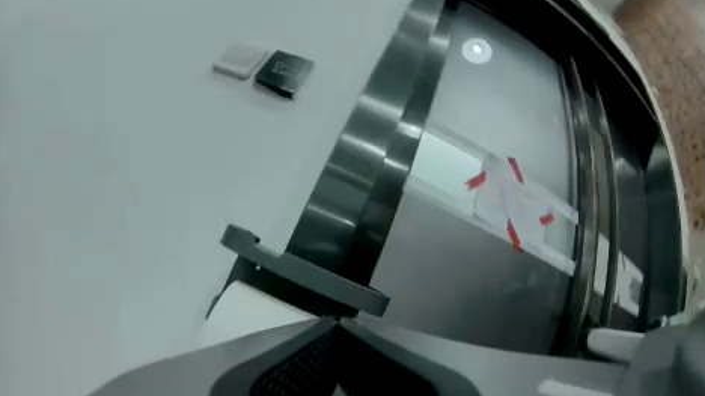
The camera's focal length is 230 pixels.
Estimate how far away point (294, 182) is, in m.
0.355
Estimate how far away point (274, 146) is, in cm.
36.4
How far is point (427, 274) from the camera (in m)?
0.519
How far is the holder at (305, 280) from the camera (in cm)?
21.1
